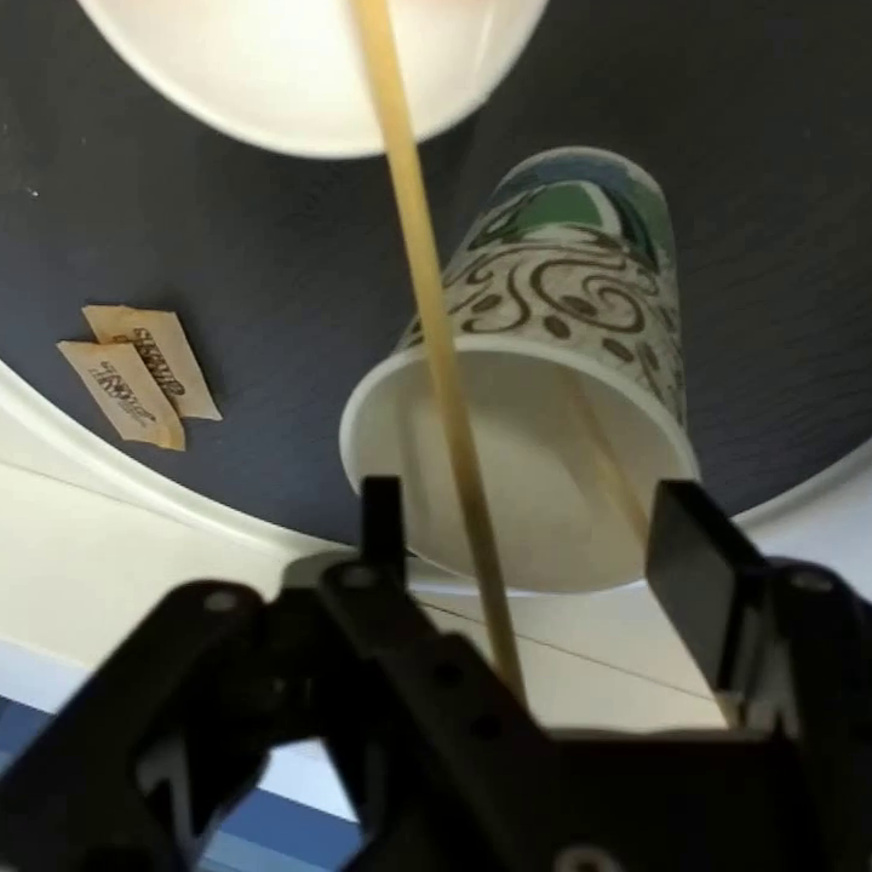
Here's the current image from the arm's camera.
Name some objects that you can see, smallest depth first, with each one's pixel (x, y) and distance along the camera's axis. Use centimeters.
patterned paper cup: [562, 294], 20.5 cm
wooden stir stick: [617, 486], 22.7 cm
brown sugar packet: [158, 336], 37.8 cm
brown sugar packet: [116, 377], 40.4 cm

